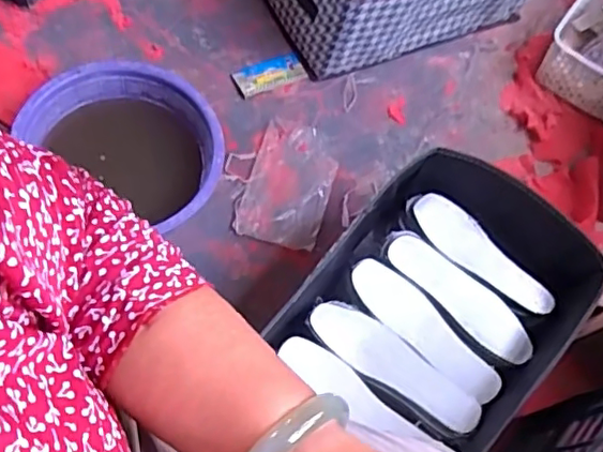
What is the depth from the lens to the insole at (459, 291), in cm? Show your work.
Opposite edges: (395, 235), (528, 360)
True span across the line of sight ≈ 24.1 cm
Span in pixels = √((528 − 395)² + (360 − 235)²) = 183 px
Focal length ≈ 620 px
Depth = focal length × true span ÷ span in pixels = 620 × 24.1 ÷ 183 = 81.7 cm
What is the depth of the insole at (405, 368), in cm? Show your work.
Opposite edges: (317, 306), (471, 431)
True span across the line of sight ≈ 24.7 cm
Span in pixels = √((471 − 317)² + (431 − 306)²) = 198 px
Depth = focal length × true span ÷ span in pixels = 620 × 24.7 ÷ 198 = 77.3 cm
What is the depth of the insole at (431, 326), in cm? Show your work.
Opposite edges: (354, 267), (499, 391)
True span across the line of sight ≈ 24.2 cm
Span in pixels = √((499 − 354)² + (391 − 267)²) = 191 px
Depth = focal length × true span ÷ span in pixels = 620 × 24.2 ÷ 191 = 78.6 cm
